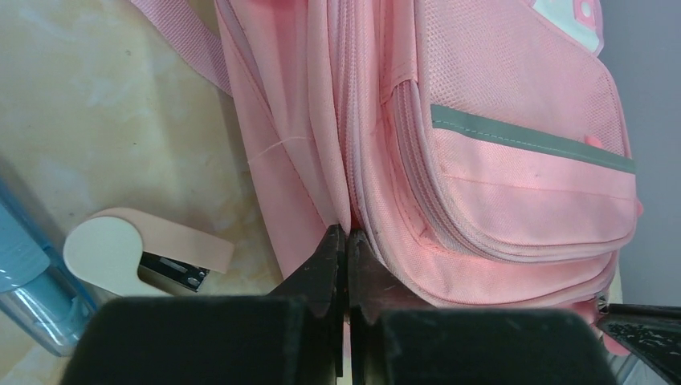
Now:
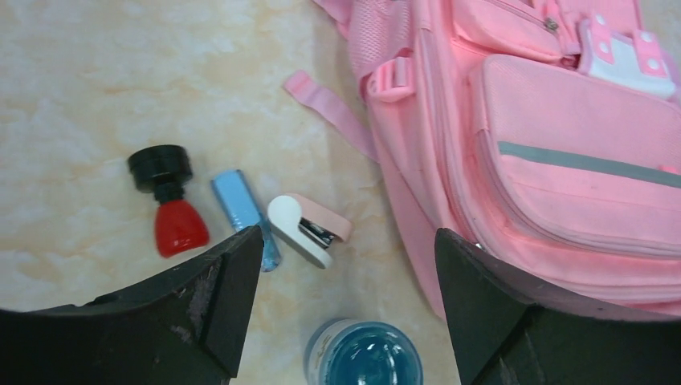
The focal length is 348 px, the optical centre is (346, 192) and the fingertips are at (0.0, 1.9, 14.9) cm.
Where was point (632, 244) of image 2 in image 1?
[570, 251]
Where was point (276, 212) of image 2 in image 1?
[87, 251]
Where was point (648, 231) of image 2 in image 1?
[583, 229]
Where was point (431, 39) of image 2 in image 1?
out of view
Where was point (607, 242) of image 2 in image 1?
[547, 254]
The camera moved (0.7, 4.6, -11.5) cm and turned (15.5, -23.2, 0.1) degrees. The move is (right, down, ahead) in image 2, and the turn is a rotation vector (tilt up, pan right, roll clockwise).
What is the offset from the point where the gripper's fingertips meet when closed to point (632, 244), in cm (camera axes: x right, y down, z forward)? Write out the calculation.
In image 1: (570, 251)
Lens distortion: small
Corrected for the turn = (570, 251) rotated by (-15.5, 23.2, -0.1) degrees = (920, 421)
Shift in x = 920 - 632 = 288 px
Pixels from centre = 920 - 346 = 574 px
Depth = (focal length × move right - pixels from centre × move ahead) / shift = (348 × 0.7 - 574 × (-11.5)) / 288 = (243.6 - (-6601)) / 288 = 6844.6 / 288 = 23.8 cm
Right of the camera ≈ 19.9 cm
Down from the camera ≈ 3.6 cm
Offset = (right, down, depth) - fingertips = (19.9, 3.6, 23.8) - (0.0, 1.9, 14.9) = (19.9, 1.7, 8.9) cm
If I closed now, would that point be between the fingertips? no
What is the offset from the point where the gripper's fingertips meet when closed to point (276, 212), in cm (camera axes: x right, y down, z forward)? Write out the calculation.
In image 1: (87, 251)
Lens distortion: small
Corrected for the turn = (87, 251) rotated by (-15.5, 23.2, -0.1) degrees = (252, 335)
Shift in y = 335 - 212 = 123 px
Pixels from centre = 335 - 192 = 143 px
Depth = (focal length × move down - pixels from centre × move ahead) / shift = (348 × 4.6 - 143 × (-11.5)) / 123 = (1600.8 - (-1644.5)) / 123 = 3245.3 / 123 = 26.4 cm
Right of the camera = (x - centre x) × depth / focal length = (276 - 346) × 26.4 / 348 = -5.3 cm
Down from the camera = (y - centre y) × depth / focal length = (212 - 192) × 26.4 / 348 = 1.5 cm
Offset = (right, down, depth) - fingertips = (-5.3, 1.5, 26.4) - (0.0, 1.9, 14.9) = (-5.3, -0.4, 11.5) cm
If I closed now, would that point be between the fingertips? no
